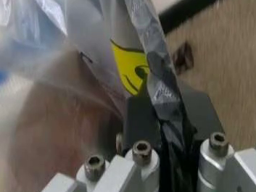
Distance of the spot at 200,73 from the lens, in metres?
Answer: 0.47 m.
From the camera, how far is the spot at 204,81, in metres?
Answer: 0.46 m.
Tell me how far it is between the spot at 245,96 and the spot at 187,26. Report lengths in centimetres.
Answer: 18 cm.
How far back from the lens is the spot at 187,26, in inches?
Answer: 20 in.
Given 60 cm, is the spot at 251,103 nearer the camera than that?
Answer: Yep.
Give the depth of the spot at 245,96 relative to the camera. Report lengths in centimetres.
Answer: 41 cm.
